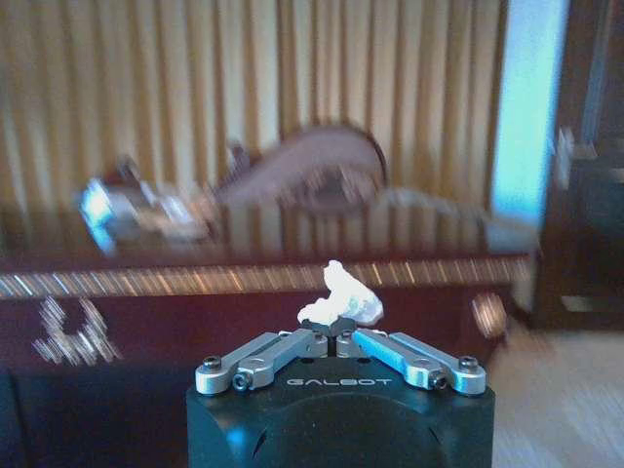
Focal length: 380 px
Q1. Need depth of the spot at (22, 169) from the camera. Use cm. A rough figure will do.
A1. Maybe 239 cm.

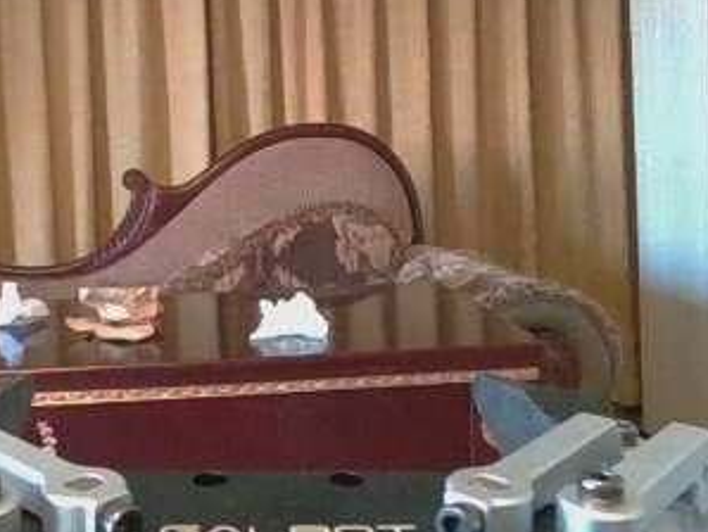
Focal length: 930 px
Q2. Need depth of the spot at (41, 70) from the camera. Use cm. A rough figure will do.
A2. Maybe 298 cm.

